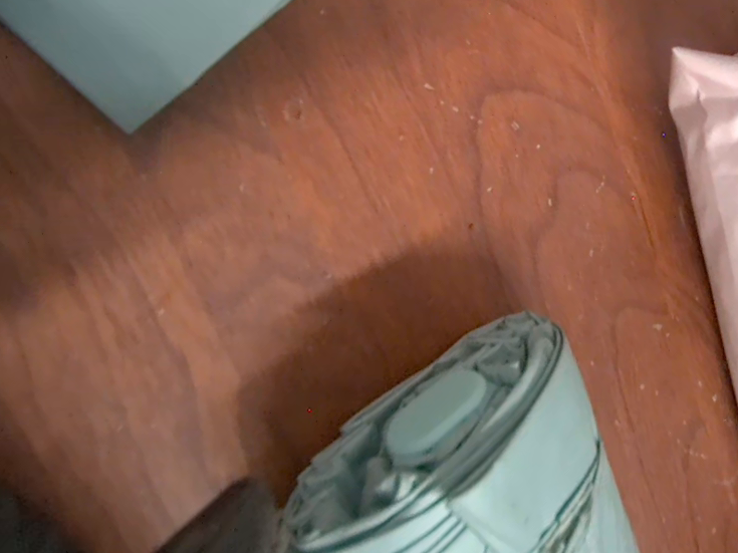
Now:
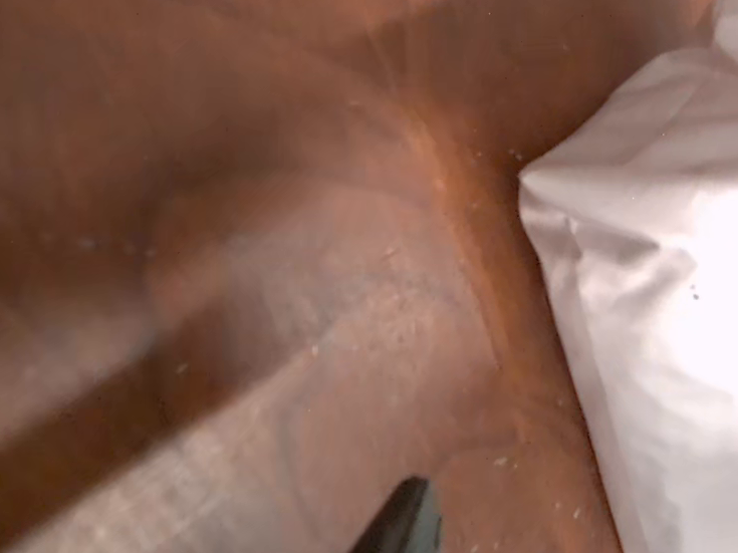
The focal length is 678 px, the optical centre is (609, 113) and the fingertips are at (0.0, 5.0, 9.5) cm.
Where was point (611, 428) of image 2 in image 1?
[729, 269]
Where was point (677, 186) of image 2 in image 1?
out of view
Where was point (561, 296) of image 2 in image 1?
[694, 162]
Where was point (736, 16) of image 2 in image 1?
out of view
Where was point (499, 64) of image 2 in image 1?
[645, 50]
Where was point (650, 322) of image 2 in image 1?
out of view
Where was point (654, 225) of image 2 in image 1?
out of view
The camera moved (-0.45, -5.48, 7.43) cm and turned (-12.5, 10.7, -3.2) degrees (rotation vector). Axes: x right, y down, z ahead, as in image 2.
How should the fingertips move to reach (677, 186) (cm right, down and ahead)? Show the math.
Same point in image 1: out of view, so can't triangulate
Estimated depth: about 11.6 cm
Right of the camera = (x - centre x) * depth / focal length = (677 - 609) * 11.6 / 678 = 1.2 cm
Down from the camera = (y - centre y) * depth / focal length = (186 - 113) * 11.6 / 678 = 1.2 cm
From the fingertips = (right, down, depth) - fingertips = (1.2, 1.2, 11.6) - (0.0, 5.0, 9.5) = (1.2, -3.8, 2.1) cm
Would closing now pinch that exact spot? no
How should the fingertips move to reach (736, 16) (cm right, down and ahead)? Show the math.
Same point in image 1: out of view, so can't triangulate
Estimated depth: about 14.5 cm
Right of the camera: about 2.7 cm
Down from the camera: about -1.9 cm
From the fingertips = (right, down, depth) - fingertips = (2.7, -1.9, 14.5) - (0.0, 5.0, 9.5) = (2.7, -6.9, 5.0) cm
Would closing now pinch that exact spot? no
